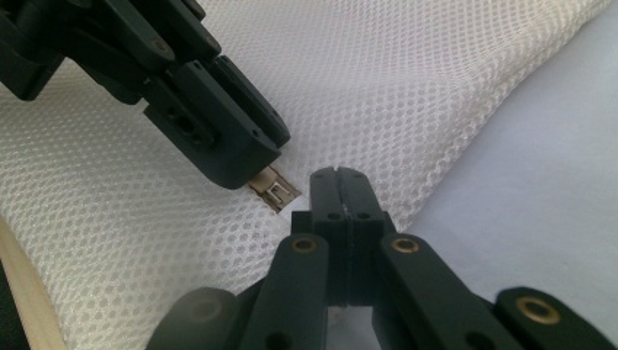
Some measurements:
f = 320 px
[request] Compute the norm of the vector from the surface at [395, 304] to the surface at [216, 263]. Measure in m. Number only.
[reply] 0.049
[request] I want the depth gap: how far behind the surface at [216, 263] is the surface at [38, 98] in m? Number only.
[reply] 0.053
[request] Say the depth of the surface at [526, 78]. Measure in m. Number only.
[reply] 0.139
